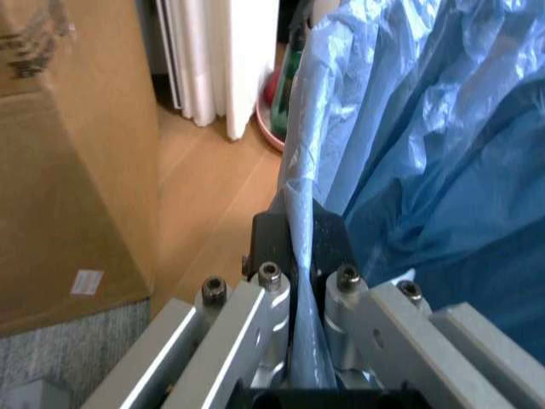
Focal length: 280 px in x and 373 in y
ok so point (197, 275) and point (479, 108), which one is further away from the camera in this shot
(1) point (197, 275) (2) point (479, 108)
(1) point (197, 275)
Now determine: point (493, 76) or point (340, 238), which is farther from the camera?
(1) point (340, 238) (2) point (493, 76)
(2) point (493, 76)
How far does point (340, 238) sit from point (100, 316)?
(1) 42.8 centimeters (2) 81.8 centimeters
(1) 42.8 centimeters
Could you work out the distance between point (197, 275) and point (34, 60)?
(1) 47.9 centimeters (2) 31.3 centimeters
(2) 31.3 centimeters
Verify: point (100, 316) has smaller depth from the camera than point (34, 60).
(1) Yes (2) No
(2) No
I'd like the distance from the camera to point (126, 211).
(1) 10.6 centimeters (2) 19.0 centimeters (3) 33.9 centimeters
(3) 33.9 centimeters
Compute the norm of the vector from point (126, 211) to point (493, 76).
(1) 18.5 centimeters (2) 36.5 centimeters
(2) 36.5 centimeters
